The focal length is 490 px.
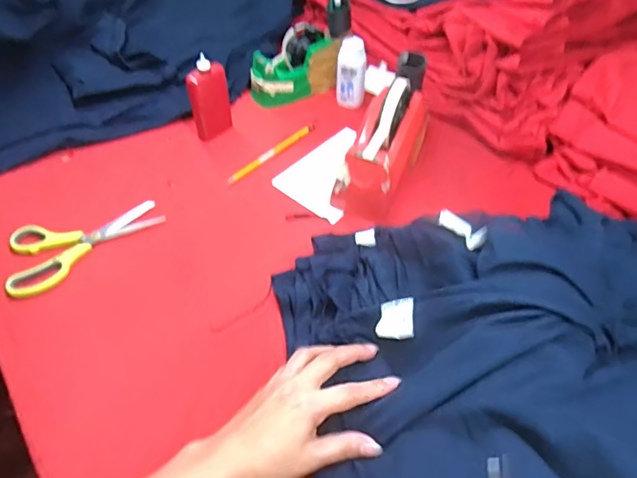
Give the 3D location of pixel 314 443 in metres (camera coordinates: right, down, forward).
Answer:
(-0.003, 0.158, 0.378)

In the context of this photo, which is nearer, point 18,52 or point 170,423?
point 170,423

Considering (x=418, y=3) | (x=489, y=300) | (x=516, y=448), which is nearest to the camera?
(x=516, y=448)

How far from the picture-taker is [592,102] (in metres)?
0.609

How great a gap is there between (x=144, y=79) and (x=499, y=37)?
553 millimetres

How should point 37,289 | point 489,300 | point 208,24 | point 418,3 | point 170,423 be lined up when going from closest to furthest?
point 489,300
point 170,423
point 37,289
point 418,3
point 208,24

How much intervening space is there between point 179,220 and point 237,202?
0.078 meters

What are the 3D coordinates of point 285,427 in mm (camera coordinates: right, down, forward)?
(-25, 141, 368)

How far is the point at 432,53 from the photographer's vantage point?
2.443ft

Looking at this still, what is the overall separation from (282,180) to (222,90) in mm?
159

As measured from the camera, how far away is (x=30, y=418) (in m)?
0.462

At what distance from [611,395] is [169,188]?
55.3 centimetres

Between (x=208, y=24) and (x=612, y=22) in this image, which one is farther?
(x=208, y=24)

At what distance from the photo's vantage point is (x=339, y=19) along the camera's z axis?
2.594 ft

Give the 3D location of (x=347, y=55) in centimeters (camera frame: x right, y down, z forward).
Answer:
(4.4, -27.5, 73.7)

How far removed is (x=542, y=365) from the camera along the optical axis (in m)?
0.357

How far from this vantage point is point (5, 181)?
67.5 cm

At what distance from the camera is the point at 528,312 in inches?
14.84

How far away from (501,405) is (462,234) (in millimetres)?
166

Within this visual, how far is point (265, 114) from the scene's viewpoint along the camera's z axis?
31.21 inches

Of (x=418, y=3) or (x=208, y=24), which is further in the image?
(x=208, y=24)

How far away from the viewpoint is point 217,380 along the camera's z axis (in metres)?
0.494

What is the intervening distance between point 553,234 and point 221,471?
12.85 inches
